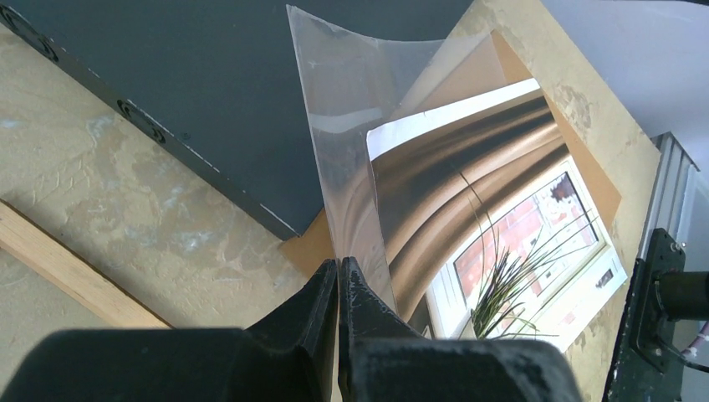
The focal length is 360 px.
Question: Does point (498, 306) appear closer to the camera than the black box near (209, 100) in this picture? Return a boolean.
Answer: False

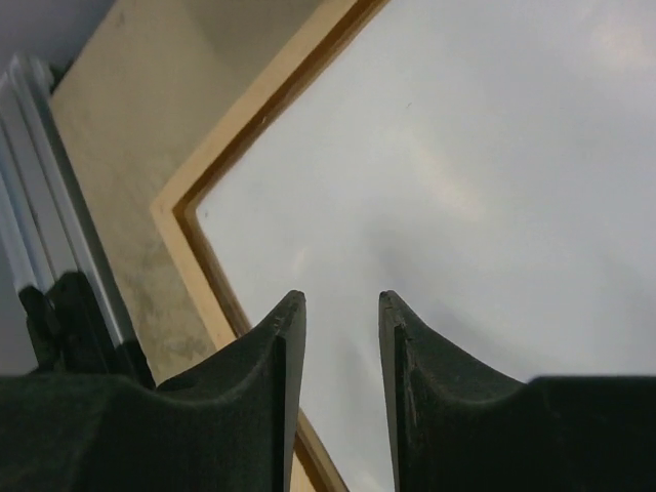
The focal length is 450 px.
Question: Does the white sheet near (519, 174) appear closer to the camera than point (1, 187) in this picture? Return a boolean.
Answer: True

